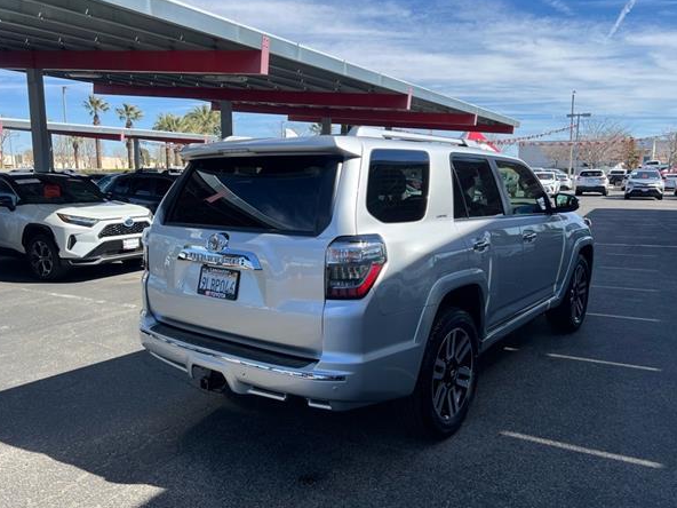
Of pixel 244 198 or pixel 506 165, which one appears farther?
pixel 506 165

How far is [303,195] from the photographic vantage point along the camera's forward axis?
10.4ft

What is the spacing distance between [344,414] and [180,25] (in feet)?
30.7

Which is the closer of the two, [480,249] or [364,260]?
[364,260]

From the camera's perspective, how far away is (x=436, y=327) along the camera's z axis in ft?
11.4

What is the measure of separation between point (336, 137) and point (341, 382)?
130cm

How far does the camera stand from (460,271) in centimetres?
364

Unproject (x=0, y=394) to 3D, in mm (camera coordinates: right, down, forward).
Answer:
(-2666, 1105, 4524)

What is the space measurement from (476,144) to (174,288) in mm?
2646

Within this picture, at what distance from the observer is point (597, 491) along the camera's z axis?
3131 millimetres

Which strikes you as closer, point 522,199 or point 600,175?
point 522,199

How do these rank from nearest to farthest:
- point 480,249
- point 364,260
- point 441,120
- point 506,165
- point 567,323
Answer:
point 364,260 < point 480,249 < point 506,165 < point 567,323 < point 441,120

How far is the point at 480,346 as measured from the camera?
408 cm

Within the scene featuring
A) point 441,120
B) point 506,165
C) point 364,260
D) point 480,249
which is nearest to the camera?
point 364,260

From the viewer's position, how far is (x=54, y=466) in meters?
3.46

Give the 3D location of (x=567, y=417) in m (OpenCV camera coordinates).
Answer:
(1.60, 1.13, 4.04)

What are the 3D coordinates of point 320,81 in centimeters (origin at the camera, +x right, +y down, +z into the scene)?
(-61, -594, 1986)

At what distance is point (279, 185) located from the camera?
10.7 feet

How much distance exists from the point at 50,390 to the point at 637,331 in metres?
5.69

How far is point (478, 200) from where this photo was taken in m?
4.18

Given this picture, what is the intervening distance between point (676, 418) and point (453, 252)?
203cm

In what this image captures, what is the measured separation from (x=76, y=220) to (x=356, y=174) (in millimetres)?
7241

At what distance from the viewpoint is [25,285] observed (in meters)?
8.85
